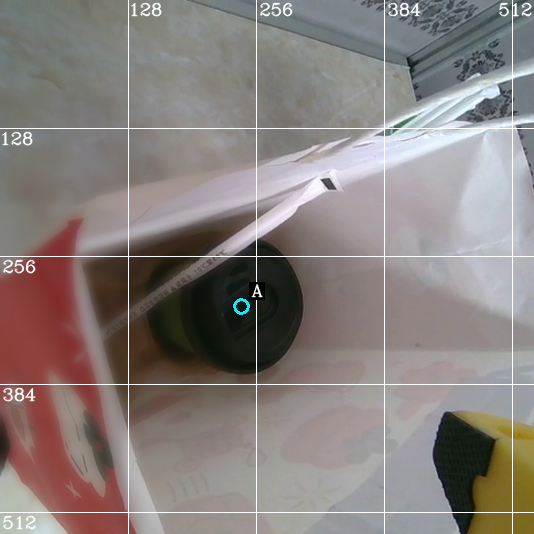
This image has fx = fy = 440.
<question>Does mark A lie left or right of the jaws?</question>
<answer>right</answer>
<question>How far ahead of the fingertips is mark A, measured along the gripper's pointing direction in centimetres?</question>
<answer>16.1 centimetres</answer>
